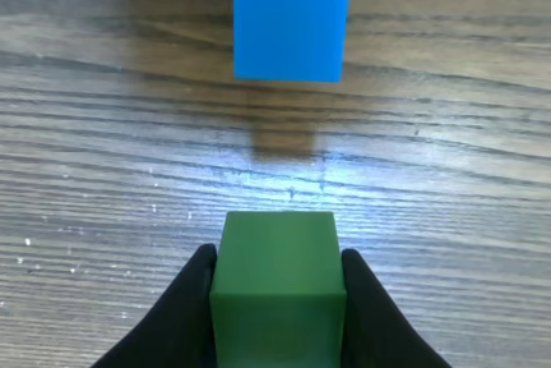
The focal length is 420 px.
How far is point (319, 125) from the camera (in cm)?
13.7
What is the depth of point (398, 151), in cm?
14.0
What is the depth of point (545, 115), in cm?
13.3
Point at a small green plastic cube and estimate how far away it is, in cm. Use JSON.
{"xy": [277, 260], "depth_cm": 8.5}
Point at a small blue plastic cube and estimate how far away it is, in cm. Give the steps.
Position in the image: (287, 19)
Edge pixels: (233, 20), (346, 22)
Span in pixels = √((346 - 233)² + (22 - 20)²) = 113 px
Real span ≈ 2.6 cm
Distance from the camera = focal length · real span / span in pixels = 420 · 2.6 / 113 = 9.7 cm
